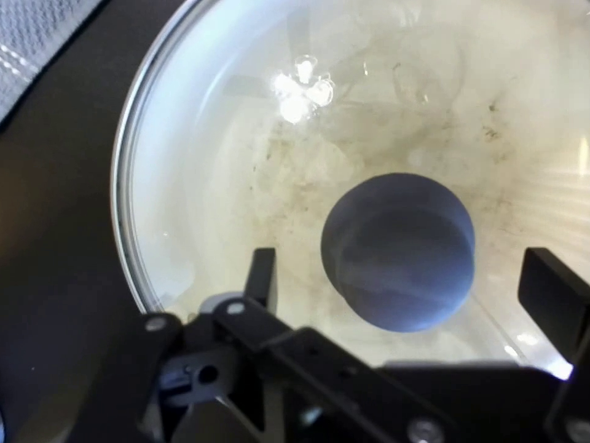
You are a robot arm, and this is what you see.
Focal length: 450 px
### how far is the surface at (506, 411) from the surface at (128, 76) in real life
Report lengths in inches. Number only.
10.3

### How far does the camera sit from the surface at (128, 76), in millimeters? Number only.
271

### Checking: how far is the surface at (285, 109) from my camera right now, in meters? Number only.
0.266

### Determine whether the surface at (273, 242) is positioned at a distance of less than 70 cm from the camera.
Yes.

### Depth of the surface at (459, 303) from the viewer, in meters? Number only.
0.170

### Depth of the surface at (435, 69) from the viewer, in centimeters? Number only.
25.0

